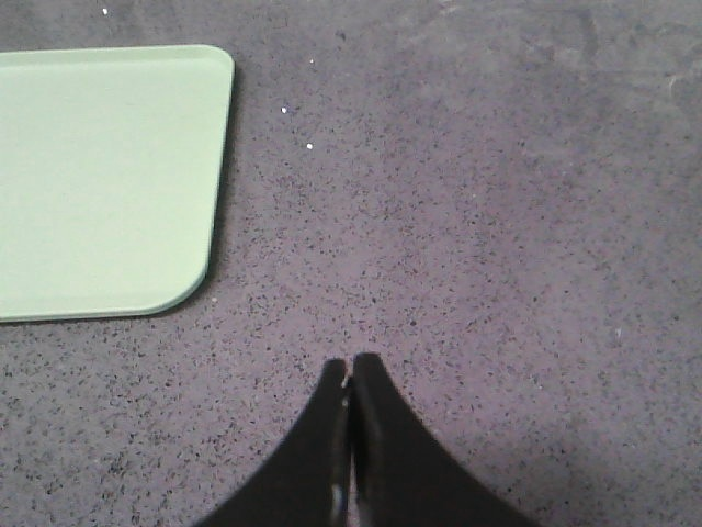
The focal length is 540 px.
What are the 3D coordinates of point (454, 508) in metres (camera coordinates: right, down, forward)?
(0.012, 0.029, 0.062)

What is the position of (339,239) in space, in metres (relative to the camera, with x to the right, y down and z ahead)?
(-0.005, -0.007, 0.348)

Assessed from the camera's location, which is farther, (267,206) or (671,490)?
(267,206)

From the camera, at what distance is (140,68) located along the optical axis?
46.2 cm

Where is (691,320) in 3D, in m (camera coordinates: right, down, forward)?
(0.194, 0.039, 0.307)

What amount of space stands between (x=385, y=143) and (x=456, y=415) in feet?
0.68

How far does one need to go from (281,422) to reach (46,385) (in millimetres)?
129

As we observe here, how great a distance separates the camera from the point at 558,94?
0.43 m

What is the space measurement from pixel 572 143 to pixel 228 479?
320mm

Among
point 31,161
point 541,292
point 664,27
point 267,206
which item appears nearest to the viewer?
point 541,292

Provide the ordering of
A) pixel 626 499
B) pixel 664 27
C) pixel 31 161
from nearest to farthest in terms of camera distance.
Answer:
pixel 626 499
pixel 31 161
pixel 664 27

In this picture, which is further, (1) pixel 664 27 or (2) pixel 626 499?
(1) pixel 664 27

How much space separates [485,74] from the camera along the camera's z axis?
1.478ft

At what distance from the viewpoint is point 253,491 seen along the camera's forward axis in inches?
2.68

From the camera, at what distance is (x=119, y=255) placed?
34.1 cm

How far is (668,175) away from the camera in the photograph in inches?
14.75

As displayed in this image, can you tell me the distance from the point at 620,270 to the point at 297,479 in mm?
310

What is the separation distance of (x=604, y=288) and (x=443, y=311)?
0.10 meters

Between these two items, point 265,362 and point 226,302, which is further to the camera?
point 226,302

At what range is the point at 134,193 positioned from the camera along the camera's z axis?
37.3cm

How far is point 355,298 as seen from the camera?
0.32 metres

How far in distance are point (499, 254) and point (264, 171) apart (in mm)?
172

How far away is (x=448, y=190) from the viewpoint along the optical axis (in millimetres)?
372
